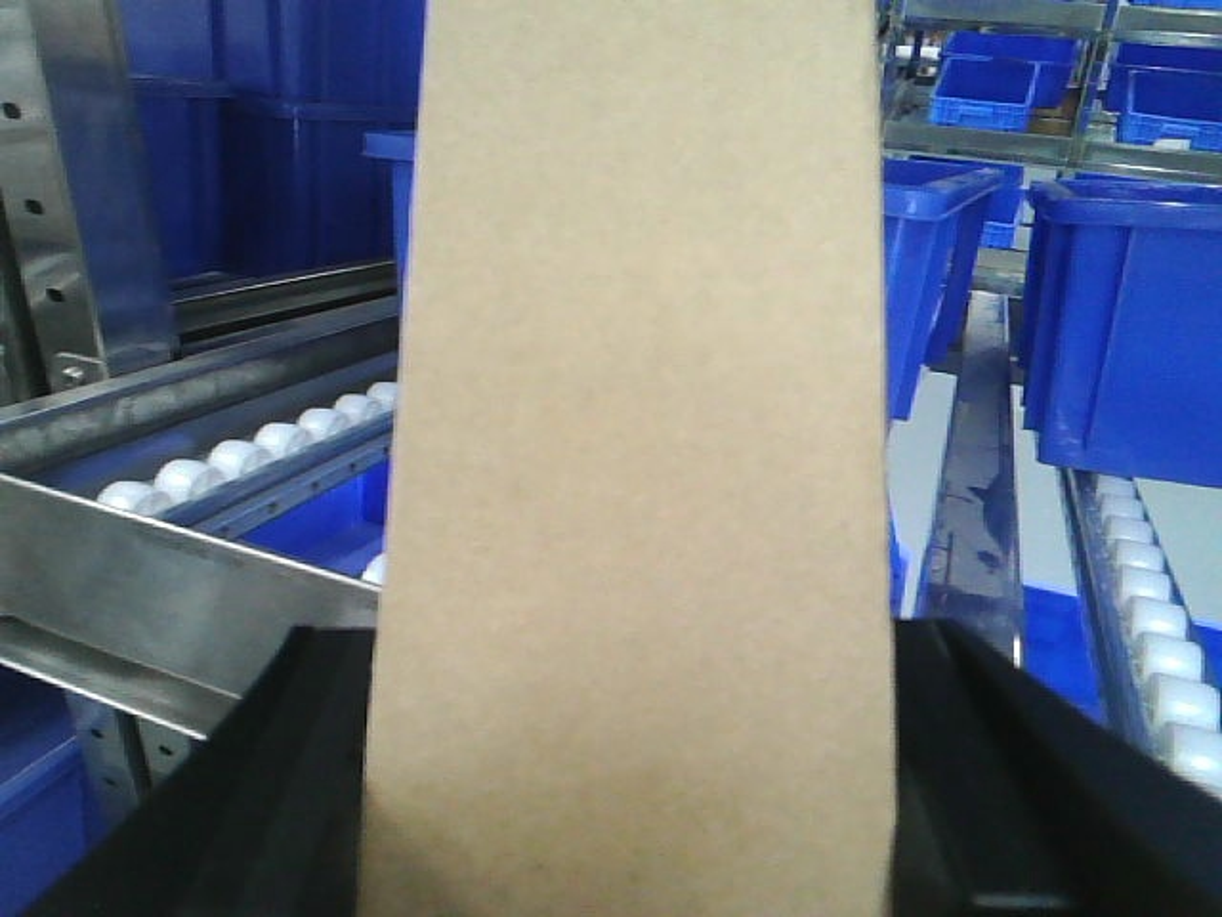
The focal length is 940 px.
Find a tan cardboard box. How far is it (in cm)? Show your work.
Position in the image: (631, 461)
Opposite edges: (394, 458), (884, 458)
Size in pixels = 884 − 394 = 490 px
True size ≈ 4.6 cm
Distance from the camera = focal length × true size / size in pixels = 940 × 4.6 / 490 = 8.8 cm
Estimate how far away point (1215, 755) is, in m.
0.351
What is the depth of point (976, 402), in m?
0.646
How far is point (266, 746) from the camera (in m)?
0.084
